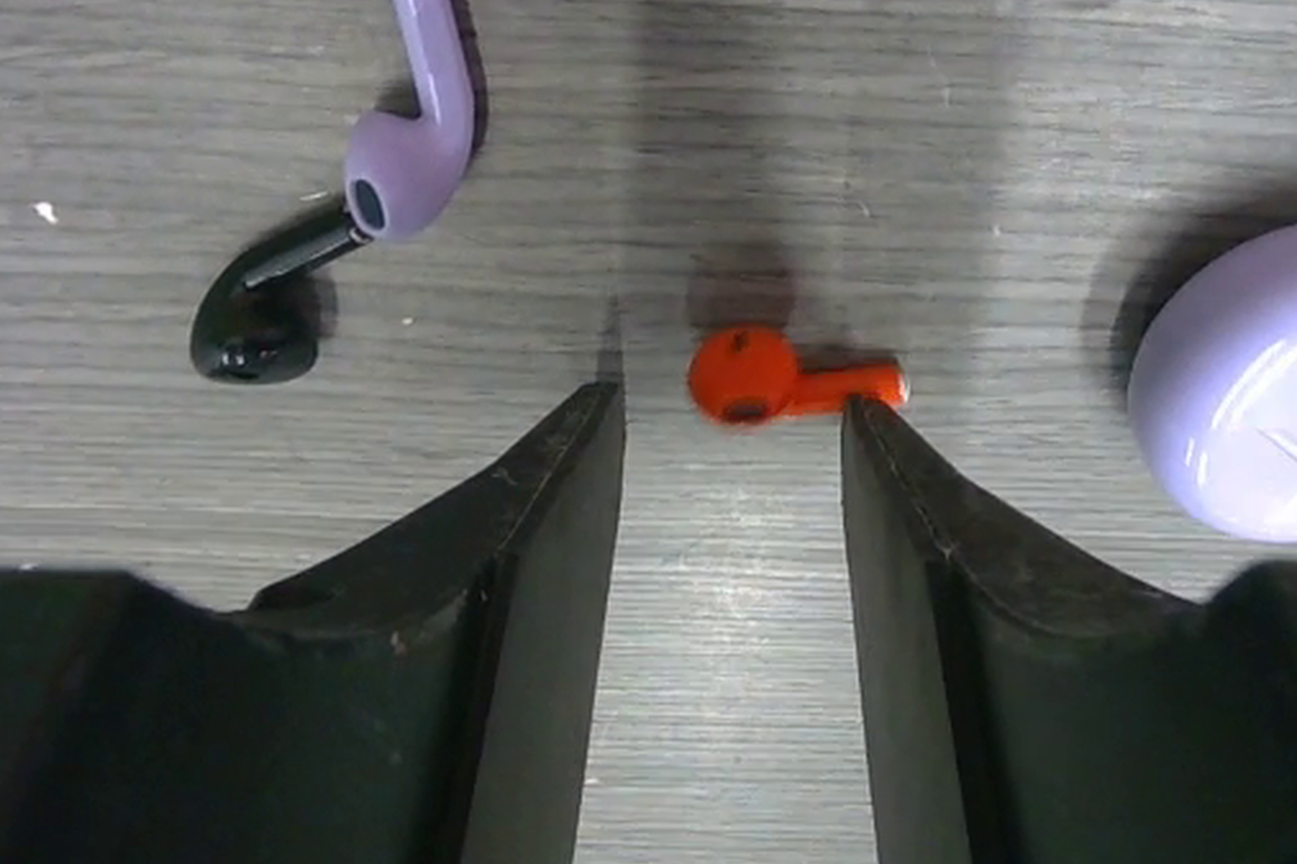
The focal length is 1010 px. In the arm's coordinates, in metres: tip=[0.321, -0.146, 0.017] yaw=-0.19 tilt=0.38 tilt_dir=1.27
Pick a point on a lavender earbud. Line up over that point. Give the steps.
Lavender earbud: at (408, 162)
Spot straight below the gripper: (726, 410)
Offset right in the image ≈ -0.039 m
Offset up in the image ≈ 0.042 m
Image right, in the arm's axes = (cos(yaw), sin(yaw)) = (cos(-0.19), sin(-0.19)) = (0.982, -0.189)
Image up, in the arm's axes = (-sin(yaw), cos(yaw)) = (0.189, 0.982)
Move = offset right × image right + offset up × image up = -0.039 × (0.982, -0.189) + 0.042 × (0.189, 0.982) = (-0.030, 0.049) m
New position = tip + move = (0.321, -0.146) + (-0.030, 0.049) = (0.291, -0.097) m
Length of the move = √((-0.030)² + 0.049²) = 0.057 m
Lined up before the move (within 0.02 m)? 0.057 ≥ 0.02, so no
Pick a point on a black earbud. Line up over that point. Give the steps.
Black earbud: at (255, 332)
Spot straight below the gripper: (726, 410)
Offset right in the image ≈ -0.063 m
Offset up in the image ≈ 0.017 m
Image right, in the arm's axes = (cos(yaw), sin(yaw)) = (cos(-0.19), sin(-0.19)) = (0.982, -0.189)
Image up, in the arm's axes = (-sin(yaw), cos(yaw)) = (0.189, 0.982)
Move = offset right × image right + offset up × image up = -0.063 × (0.982, -0.189) + 0.017 × (0.189, 0.982) = (-0.059, 0.029) m
New position = tip + move = (0.321, -0.146) + (-0.059, 0.029) = (0.262, -0.117) m
Length of the move = √((-0.059)² + 0.029²) = 0.066 m
Lined up before the move (within 0.02 m)? 0.066 ≥ 0.02, so no
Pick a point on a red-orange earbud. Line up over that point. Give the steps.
Red-orange earbud: at (749, 380)
Spot straight below the gripper: (726, 410)
Offset right in the image ≈ 0.002 m
Offset up in the image ≈ 0.009 m
Image right, in the arm's axes = (cos(yaw), sin(yaw)) = (cos(-0.19), sin(-0.19)) = (0.982, -0.189)
Image up, in the arm's axes = (-sin(yaw), cos(yaw)) = (0.189, 0.982)
Move = offset right × image right + offset up × image up = 0.002 × (0.982, -0.189) + 0.009 × (0.189, 0.982) = (0.004, 0.008) m
New position = tip + move = (0.321, -0.146) + (0.004, 0.008) = (0.325, -0.138) m
Length of the move = √(0.004² + 0.008²) = 0.009 m
Lined up before the move (within 0.02 m)? 0.009 < 0.02, so yes
